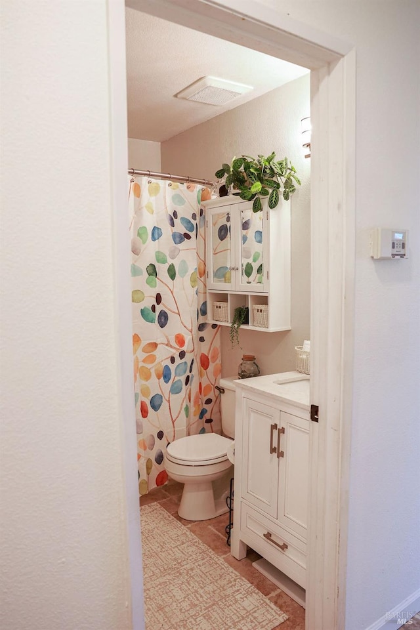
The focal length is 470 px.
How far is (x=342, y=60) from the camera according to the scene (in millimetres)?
1417

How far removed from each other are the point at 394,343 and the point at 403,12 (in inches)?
44.8

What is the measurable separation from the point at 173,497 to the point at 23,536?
2024mm

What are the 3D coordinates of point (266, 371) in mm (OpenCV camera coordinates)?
(344, 344, 2824)

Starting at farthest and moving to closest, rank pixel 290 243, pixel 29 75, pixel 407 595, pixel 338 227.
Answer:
1. pixel 290 243
2. pixel 407 595
3. pixel 338 227
4. pixel 29 75

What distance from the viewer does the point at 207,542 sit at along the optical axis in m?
2.39

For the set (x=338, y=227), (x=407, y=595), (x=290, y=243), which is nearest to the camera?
(x=338, y=227)

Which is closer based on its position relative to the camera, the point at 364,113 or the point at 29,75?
the point at 29,75

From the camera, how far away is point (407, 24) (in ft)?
5.28

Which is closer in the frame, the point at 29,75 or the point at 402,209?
the point at 29,75

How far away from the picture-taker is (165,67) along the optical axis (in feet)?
7.57

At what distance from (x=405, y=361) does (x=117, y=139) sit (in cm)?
129

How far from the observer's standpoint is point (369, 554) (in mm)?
1650

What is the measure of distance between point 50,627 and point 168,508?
70.4 inches

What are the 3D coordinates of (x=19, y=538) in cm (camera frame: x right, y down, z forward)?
(-39, 46, 96)

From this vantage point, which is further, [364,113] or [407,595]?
[407,595]

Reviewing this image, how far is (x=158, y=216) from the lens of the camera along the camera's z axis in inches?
110

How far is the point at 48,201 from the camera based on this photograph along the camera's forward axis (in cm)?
95

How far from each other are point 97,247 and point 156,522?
2.03 metres

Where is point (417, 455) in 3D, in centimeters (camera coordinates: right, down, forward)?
(81, 54, 181)

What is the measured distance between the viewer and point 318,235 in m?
1.53

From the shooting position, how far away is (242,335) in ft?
9.86

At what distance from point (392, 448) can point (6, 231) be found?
4.85 feet
